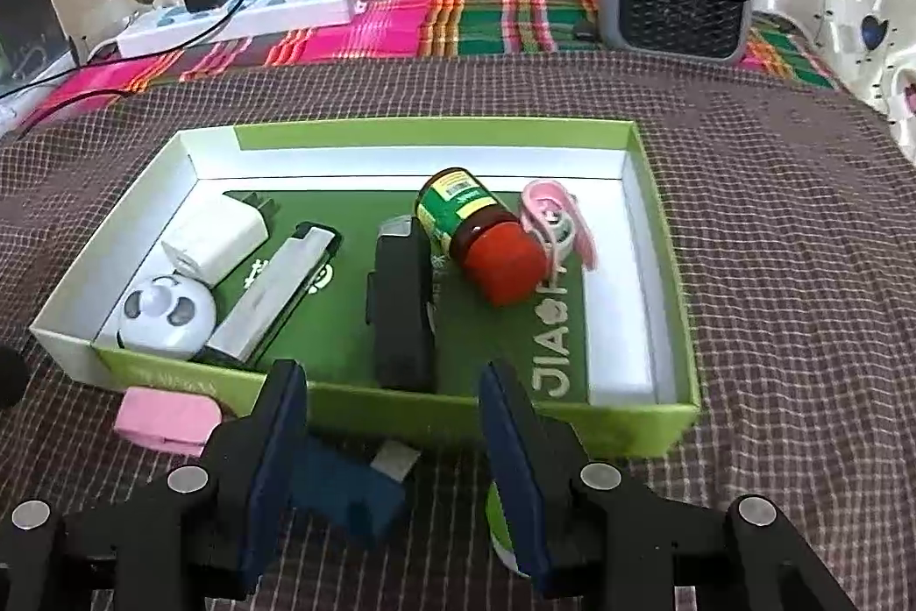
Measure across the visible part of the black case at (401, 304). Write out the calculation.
Actual span ≈ 2.3 cm
Edge pixels: (366, 306), (431, 303)
Span in pixels = sqrt((431 - 366)^2 + (306 - 303)^2) = 65 px
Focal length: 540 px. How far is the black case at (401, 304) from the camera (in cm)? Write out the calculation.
Distance from the camera = focal length * actual span / span in pixels = 540 * 2.3 / 65 = 19.1 cm
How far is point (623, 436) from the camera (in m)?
0.14
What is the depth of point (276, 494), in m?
0.08
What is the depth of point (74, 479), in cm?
17.2
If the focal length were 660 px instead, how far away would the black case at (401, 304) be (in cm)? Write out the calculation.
Distance from the camera = focal length * actual span / span in pixels = 660 * 2.3 / 65 = 23.4 cm
